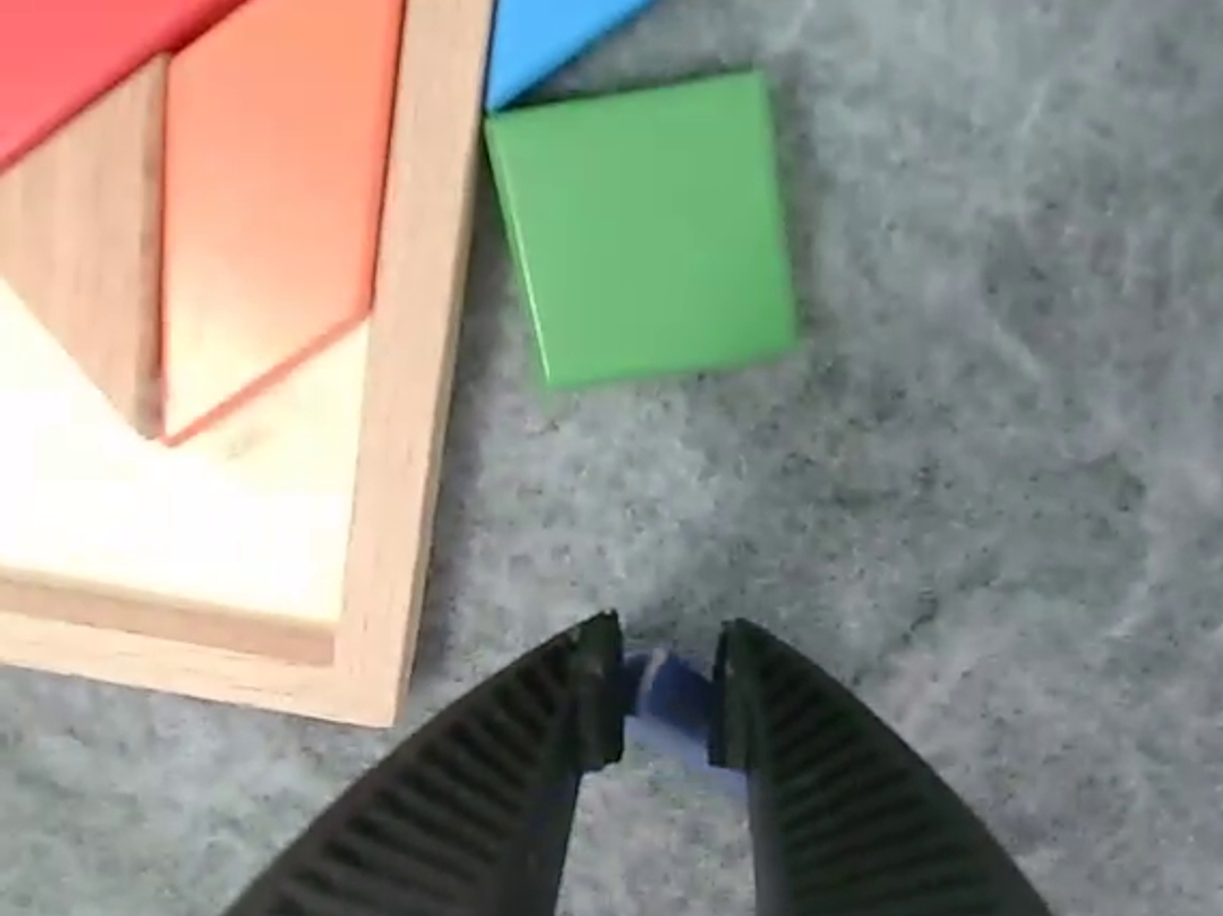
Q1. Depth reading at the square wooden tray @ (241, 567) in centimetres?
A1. 14.8

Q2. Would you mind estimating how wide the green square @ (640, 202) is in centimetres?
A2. 3.5

